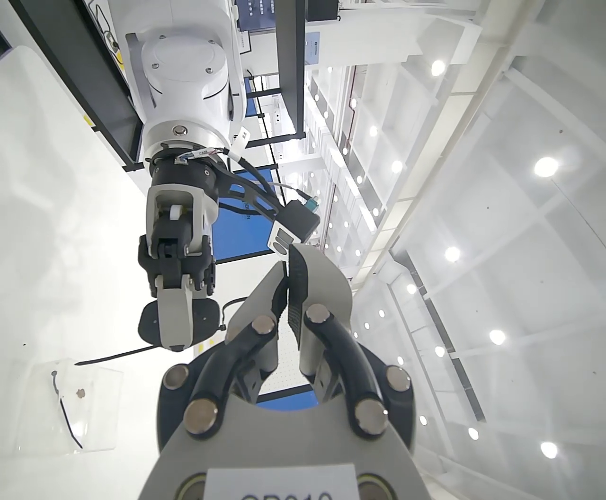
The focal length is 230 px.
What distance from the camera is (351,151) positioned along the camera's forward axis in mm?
4235

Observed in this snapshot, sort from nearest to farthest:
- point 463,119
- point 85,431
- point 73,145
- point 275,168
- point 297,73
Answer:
point 85,431 → point 73,145 → point 297,73 → point 275,168 → point 463,119

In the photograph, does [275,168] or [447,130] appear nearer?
[275,168]

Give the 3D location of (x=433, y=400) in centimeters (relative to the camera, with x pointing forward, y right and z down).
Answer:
(340.3, 202.7, 248.0)

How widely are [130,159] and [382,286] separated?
422.2cm

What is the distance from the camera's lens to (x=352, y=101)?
12.597 ft

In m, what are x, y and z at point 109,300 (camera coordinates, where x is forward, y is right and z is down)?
(0.362, -0.305, 0.101)

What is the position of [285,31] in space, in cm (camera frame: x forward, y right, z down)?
(63.1, -4.1, -57.4)

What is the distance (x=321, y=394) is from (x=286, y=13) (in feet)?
2.65

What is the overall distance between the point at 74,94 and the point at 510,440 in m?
4.33

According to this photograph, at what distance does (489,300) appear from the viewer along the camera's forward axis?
98.66 inches

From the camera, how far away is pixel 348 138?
418.6 cm

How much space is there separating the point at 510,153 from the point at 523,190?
1.285ft

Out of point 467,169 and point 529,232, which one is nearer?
point 529,232

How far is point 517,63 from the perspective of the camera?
201.6 centimetres

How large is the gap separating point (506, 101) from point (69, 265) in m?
3.31

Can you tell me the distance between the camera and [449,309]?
3035 millimetres

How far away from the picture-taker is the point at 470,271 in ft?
8.80

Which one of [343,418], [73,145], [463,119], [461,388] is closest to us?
[343,418]

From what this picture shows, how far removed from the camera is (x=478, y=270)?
101.68 inches

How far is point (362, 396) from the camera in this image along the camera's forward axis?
0.06 meters

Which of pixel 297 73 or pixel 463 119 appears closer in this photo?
pixel 297 73

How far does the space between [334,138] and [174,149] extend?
4496 millimetres
